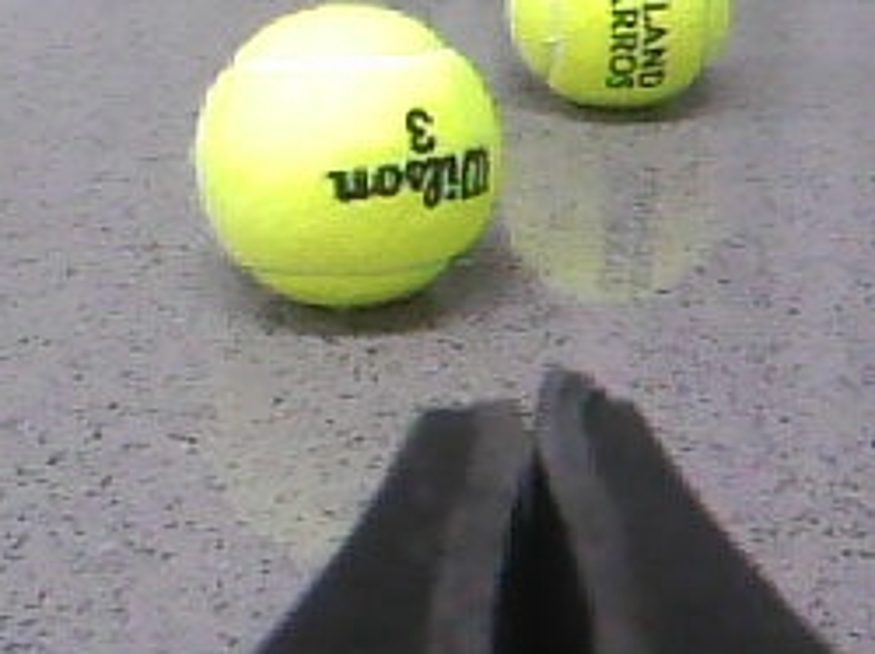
> What's the actual width across the Wilson ball at (x=348, y=127)? No need to be exact. Answer in a sentence.
A gripper closing on the Wilson ball at (x=348, y=127) needs an opening of about 7 centimetres.
